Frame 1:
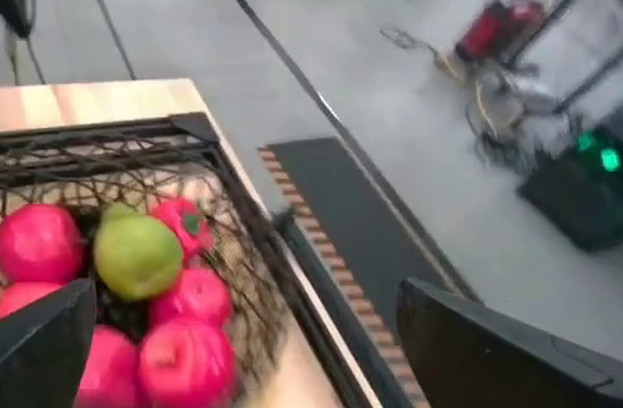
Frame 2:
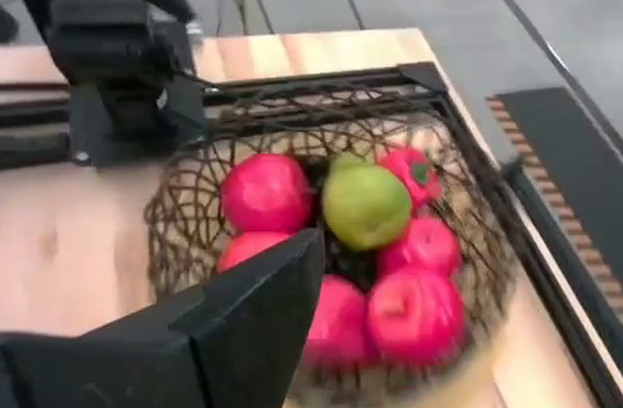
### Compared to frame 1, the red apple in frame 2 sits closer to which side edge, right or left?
right

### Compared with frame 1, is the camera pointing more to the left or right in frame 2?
left

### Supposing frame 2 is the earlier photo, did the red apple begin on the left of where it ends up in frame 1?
no

